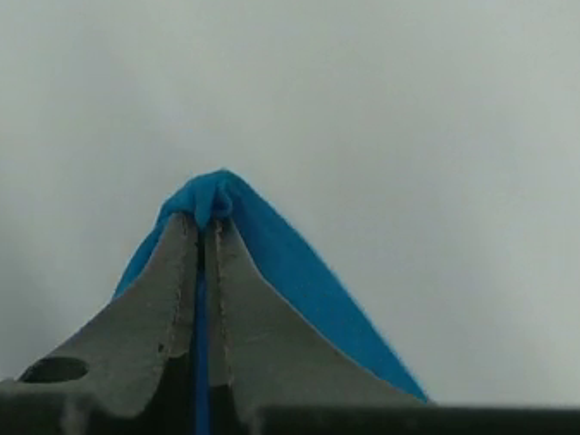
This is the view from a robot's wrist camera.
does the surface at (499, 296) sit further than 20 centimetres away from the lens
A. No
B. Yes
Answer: B.
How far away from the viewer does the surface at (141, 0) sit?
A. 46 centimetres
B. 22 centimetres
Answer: A.
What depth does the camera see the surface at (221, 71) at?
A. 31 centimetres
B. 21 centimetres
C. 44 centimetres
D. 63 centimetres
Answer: C.
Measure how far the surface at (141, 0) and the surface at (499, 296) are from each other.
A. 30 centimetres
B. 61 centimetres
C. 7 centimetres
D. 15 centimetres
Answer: A.
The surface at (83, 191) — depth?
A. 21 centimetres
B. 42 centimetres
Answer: B.
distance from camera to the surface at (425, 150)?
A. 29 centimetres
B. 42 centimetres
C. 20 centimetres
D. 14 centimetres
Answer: B.
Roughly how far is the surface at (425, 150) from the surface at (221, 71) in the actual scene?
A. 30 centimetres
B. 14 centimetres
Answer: B.
